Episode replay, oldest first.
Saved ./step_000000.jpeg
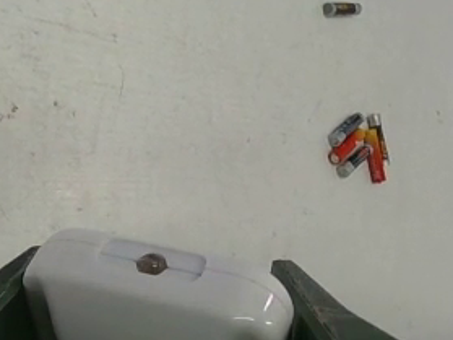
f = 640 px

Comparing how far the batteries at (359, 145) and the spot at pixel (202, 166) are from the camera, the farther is the batteries at (359, 145).
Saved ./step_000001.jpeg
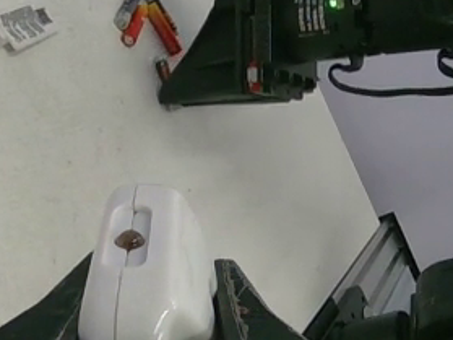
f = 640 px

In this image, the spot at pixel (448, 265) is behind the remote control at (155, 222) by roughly 15.8 inches.
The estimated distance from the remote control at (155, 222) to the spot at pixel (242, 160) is 17.1 inches.
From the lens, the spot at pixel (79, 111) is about 15.1 inches away.
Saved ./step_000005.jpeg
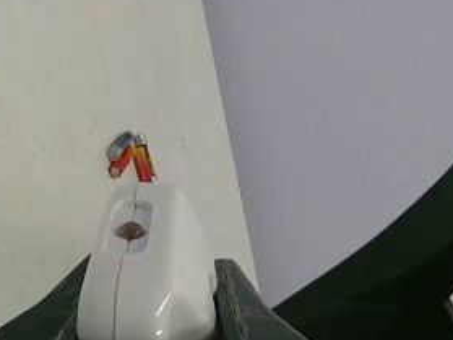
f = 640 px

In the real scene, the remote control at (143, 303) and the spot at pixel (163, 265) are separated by 0.4 inches, point to point.
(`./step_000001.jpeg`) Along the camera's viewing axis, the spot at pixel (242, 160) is 21.5 inches out.
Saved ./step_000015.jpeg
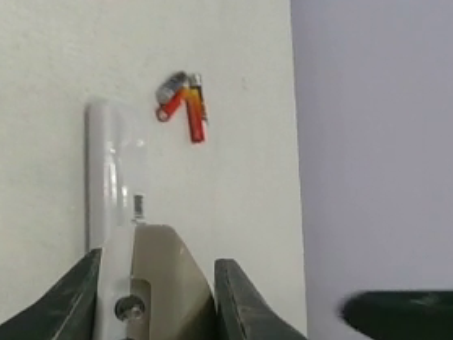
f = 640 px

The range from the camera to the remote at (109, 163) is 14.7 inches.
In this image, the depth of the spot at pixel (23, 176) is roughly 12.8 inches.
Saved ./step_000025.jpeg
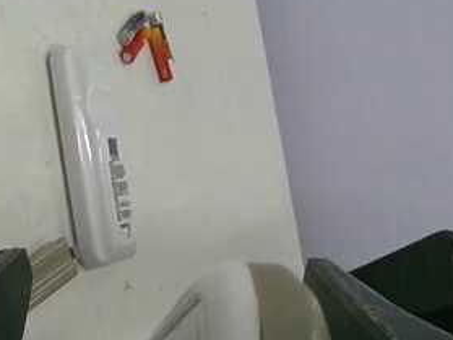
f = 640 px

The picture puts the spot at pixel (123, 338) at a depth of 15.8 inches.
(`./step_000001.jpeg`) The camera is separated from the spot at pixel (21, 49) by 14.3 inches.
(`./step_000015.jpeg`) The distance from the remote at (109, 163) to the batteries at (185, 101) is 5.8 inches.
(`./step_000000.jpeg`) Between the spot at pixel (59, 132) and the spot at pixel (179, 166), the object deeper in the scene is the spot at pixel (179, 166).
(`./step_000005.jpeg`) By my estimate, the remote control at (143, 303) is 3.7 inches from the camera.
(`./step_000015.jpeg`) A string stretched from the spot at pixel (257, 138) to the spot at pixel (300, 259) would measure 7.7 inches.
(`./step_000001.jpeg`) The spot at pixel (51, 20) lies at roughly 15.4 inches from the camera.
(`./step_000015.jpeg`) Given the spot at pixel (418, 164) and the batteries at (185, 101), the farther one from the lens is the spot at pixel (418, 164).
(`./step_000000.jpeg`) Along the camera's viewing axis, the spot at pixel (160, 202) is 14.1 inches out.
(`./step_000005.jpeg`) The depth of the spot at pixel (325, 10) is 34.1 inches.
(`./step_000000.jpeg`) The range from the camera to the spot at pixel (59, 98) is 12.6 inches.
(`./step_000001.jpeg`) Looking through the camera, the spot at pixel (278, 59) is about 16.0 inches away.
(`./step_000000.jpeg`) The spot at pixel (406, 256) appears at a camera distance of 21.4 inches.
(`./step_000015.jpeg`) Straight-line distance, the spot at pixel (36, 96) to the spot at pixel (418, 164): 21.7 inches.
